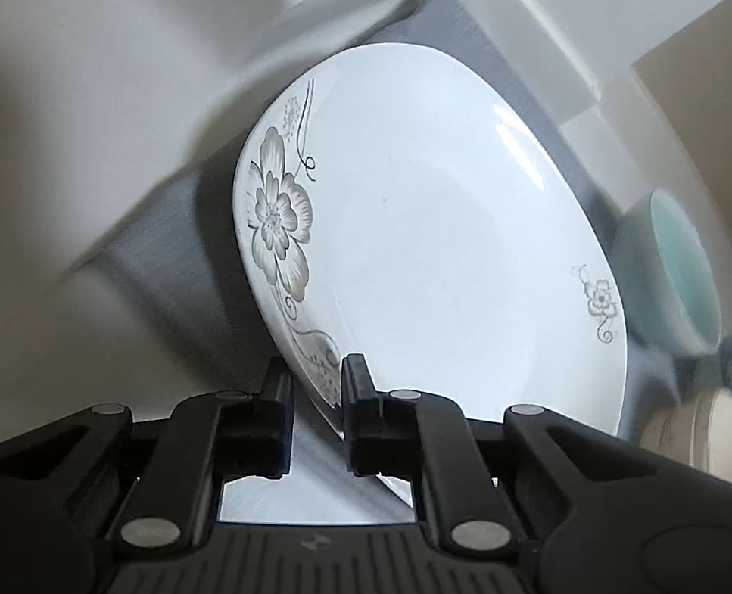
Looking at this photo, what's the depth of the spot at pixel <138, 408>?
About 13.6 cm from the camera.
Looking at this photo, what's the depth of the spot at pixel <624, 177>?
About 42.9 cm from the camera.
Looking at this photo, what's the depth of the spot at pixel <521, 90>?
About 33.3 cm from the camera.
Looking at this photo, what's the depth of the spot at pixel <529, 38>?
About 33.0 cm from the camera.
Looking at this photo, what's the depth of the spot at pixel <202, 85>?
About 18.6 cm from the camera.
Looking at this photo, what's the depth of the spot at pixel <546, 502>?
About 7.6 cm from the camera.
Estimate the camera's range to the spot at pixel <575, 405>.
Roughly 22.7 cm.
